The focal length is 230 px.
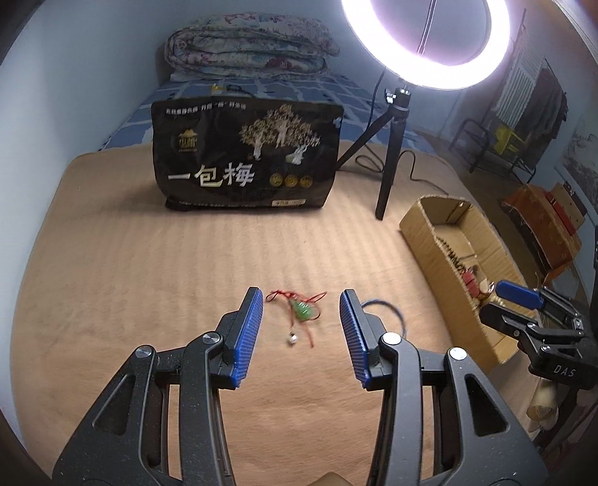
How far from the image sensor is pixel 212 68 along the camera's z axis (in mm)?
697

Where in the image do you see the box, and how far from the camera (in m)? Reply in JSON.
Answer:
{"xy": [423, 239], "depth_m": 0.281}

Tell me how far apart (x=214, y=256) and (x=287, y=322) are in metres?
0.114

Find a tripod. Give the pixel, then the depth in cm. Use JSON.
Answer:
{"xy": [393, 149], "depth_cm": 30.4}

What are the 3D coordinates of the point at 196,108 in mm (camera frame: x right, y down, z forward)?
(-117, -152, 211)

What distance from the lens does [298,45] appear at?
69.8 cm

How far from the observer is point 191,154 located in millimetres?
244

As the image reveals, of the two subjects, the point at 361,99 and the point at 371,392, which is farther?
the point at 361,99

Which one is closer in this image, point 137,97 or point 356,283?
point 356,283

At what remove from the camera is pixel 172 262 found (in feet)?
0.794

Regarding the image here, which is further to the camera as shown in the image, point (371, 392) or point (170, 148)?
point (170, 148)

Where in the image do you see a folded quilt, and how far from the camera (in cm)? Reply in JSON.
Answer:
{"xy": [249, 48], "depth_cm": 67.4}

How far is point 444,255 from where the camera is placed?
24.0 cm

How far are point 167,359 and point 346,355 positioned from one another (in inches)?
7.49

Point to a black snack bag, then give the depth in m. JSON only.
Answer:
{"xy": [242, 157], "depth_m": 0.265}

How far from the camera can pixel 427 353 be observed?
7.1 cm

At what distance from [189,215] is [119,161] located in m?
0.234

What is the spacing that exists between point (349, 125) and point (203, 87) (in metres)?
0.560

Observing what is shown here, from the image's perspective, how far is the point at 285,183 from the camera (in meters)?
0.291

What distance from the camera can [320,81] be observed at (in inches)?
36.04

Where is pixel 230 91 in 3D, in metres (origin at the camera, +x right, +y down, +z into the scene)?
(-0.238, -0.516, 0.643)
